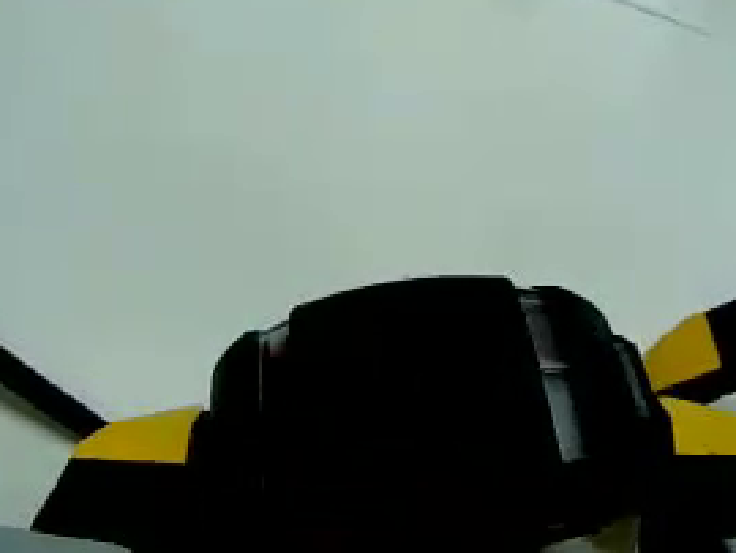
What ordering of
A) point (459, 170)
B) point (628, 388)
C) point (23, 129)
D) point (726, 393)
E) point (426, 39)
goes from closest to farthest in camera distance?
1. point (628, 388)
2. point (726, 393)
3. point (23, 129)
4. point (459, 170)
5. point (426, 39)

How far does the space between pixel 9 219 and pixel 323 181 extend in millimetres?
117

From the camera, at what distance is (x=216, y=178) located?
203 mm

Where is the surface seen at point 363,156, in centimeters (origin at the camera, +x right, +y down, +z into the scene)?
(-0.2, -4.8, 22.9)

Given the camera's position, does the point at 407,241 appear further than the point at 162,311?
Yes

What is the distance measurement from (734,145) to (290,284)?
1.057 feet

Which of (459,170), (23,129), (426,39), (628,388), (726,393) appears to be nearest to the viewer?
(628,388)

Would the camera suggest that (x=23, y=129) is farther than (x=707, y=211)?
No

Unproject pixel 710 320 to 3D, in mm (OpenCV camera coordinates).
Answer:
(102, 18, 153)

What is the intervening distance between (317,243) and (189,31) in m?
0.131

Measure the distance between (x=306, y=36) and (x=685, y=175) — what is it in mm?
223

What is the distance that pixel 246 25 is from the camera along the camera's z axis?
26.0cm

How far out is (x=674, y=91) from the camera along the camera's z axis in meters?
0.351

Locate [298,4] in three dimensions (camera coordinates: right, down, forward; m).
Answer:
(-0.041, -0.144, 0.284)

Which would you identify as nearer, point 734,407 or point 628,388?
point 628,388

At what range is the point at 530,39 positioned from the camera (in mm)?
333

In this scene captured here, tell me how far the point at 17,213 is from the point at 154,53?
10.4cm

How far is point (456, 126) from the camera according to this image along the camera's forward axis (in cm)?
25.6

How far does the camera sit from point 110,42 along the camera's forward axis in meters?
0.227

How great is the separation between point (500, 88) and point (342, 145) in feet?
0.355

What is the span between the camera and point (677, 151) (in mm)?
301

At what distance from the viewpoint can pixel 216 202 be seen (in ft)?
0.644

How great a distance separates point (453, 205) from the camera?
226 millimetres
